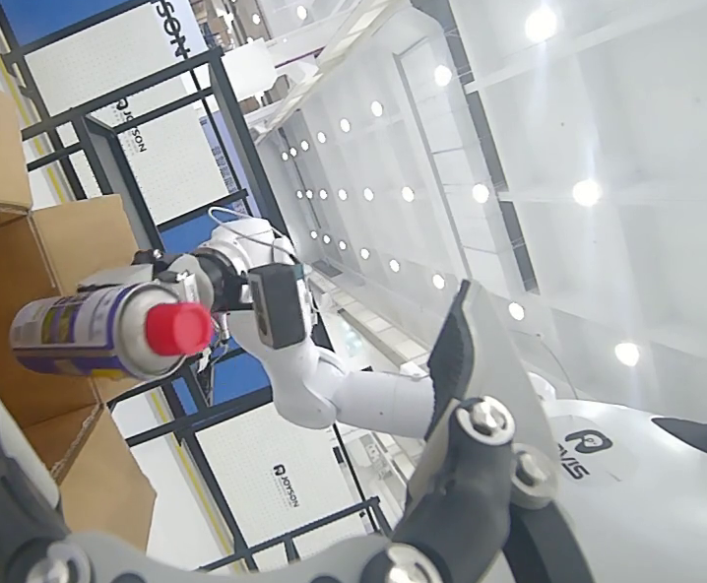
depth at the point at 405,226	6.82 meters.
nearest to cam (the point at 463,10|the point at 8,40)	The point at 8,40.
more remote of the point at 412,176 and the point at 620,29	The point at 412,176.
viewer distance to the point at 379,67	5.94 meters.
